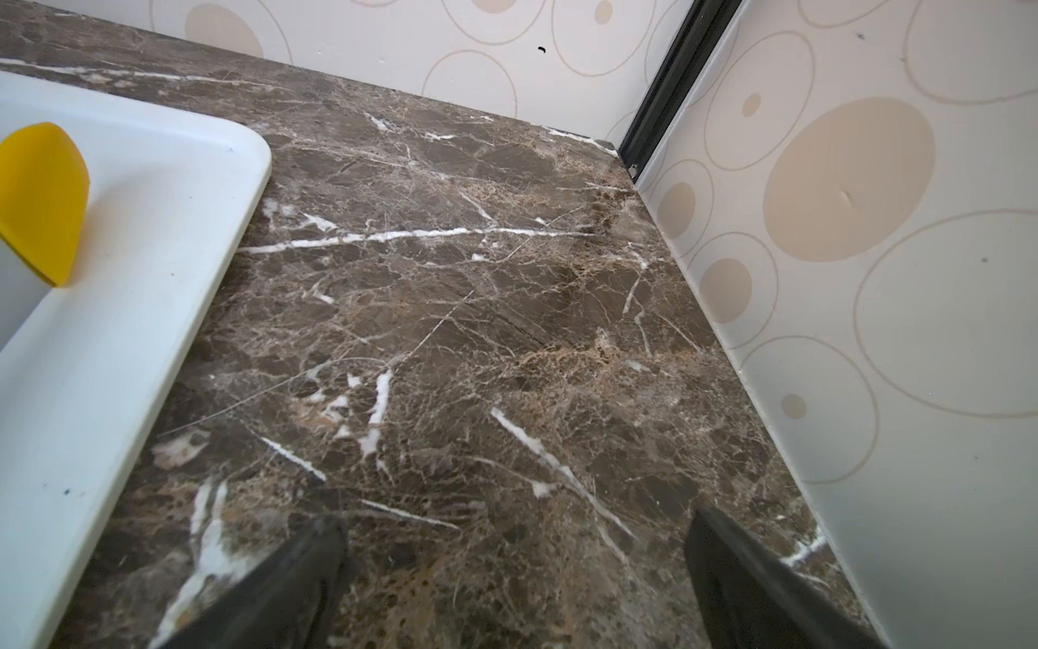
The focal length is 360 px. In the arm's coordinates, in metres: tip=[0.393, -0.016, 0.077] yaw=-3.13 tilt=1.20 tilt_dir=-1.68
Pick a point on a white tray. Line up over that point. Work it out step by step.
White tray: pixel (92, 359)
Where the gripper would land: (471, 571)
Error right in the image ≈ -0.155 m
Error up in the image ≈ 0.055 m
Image right, in the arm's axes = (cos(yaw), sin(yaw)) = (cos(-3.13), sin(-3.13)) = (-1.000, -0.012)
Image up, in the arm's axes = (-sin(yaw), cos(yaw)) = (0.012, -1.000)
Move = error right × image right + error up × image up = -0.155 × (-1.000, -0.012) + 0.055 × (0.012, -1.000) = (0.156, -0.053) m
New position = tip + move = (0.393, -0.016) + (0.156, -0.053) = (0.549, -0.069) m
Distance to move = √(0.156² + (-0.053)²) = 0.165 m
Lined up before moving (within 0.02 m)? 0.165 ≥ 0.02, so no
